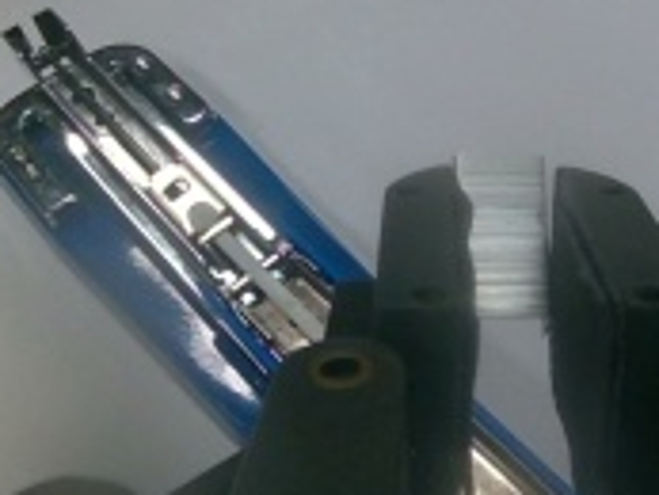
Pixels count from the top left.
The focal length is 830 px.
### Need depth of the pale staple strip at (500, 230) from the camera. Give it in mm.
Depth: 92 millimetres.

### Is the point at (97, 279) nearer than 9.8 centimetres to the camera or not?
No.

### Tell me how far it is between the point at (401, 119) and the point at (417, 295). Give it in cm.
The distance is about 17.6 centimetres.

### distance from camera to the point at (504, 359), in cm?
I'd estimate 20.4 centimetres.

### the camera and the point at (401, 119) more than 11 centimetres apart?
Yes.

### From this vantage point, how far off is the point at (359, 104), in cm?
Around 25.3 centimetres.

